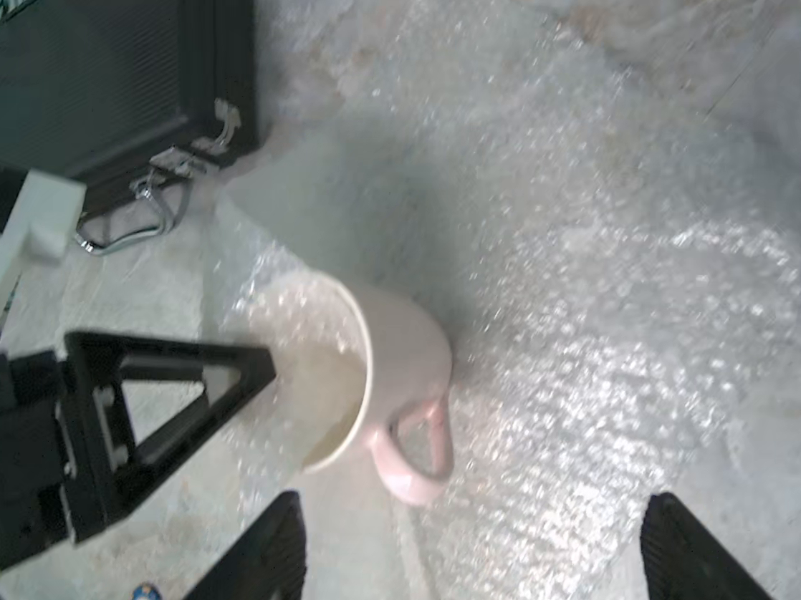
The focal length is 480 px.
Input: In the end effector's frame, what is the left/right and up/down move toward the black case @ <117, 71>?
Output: Left 28.2 cm, up 3.4 cm
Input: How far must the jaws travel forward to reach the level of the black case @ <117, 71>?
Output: About 33.7 cm
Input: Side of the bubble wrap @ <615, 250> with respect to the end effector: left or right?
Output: Right
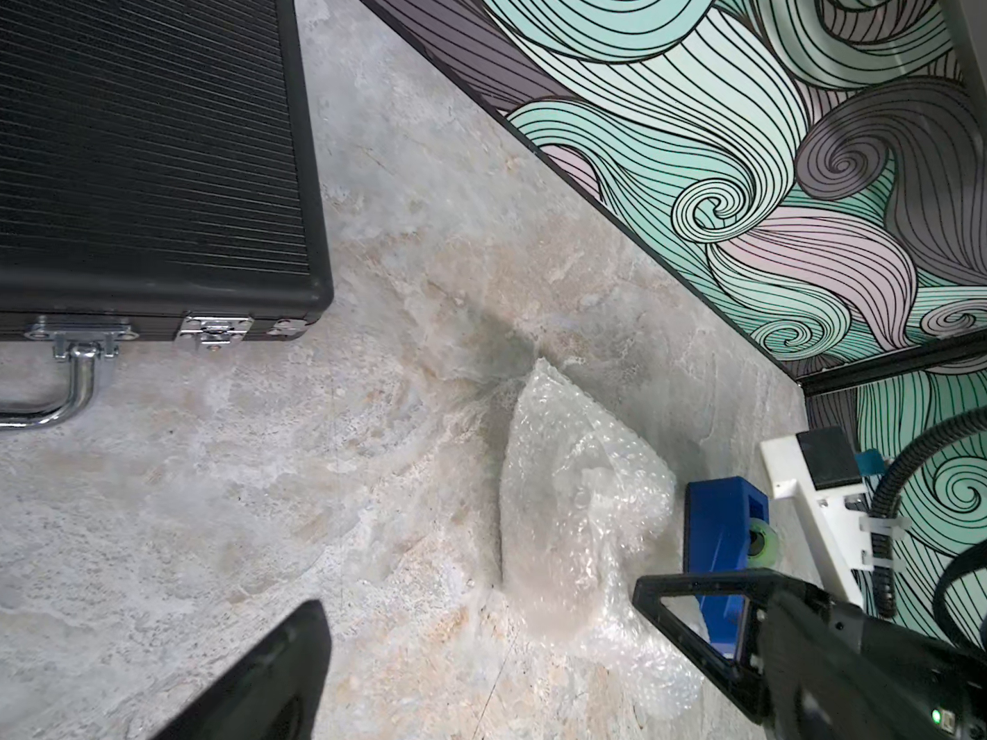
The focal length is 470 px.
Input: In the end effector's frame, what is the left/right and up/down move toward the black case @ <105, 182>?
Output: Left 18.9 cm, up 5.6 cm
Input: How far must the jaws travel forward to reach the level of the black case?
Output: About 14.6 cm
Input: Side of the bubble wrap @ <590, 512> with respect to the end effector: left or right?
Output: Right
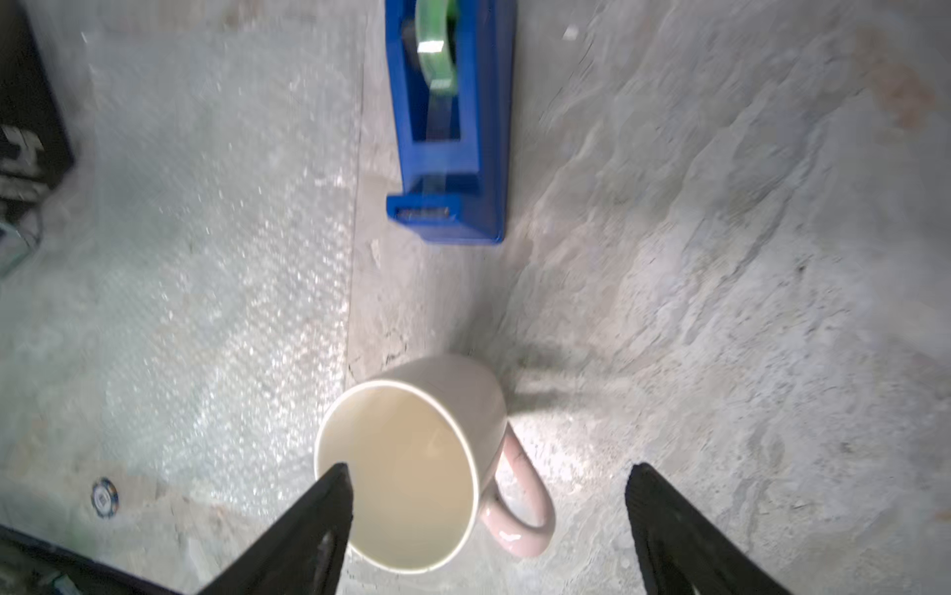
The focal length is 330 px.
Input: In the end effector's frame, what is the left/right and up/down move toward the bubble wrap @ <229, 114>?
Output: Left 23.1 cm, up 8.9 cm
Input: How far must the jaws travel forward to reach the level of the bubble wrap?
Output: About 26.9 cm
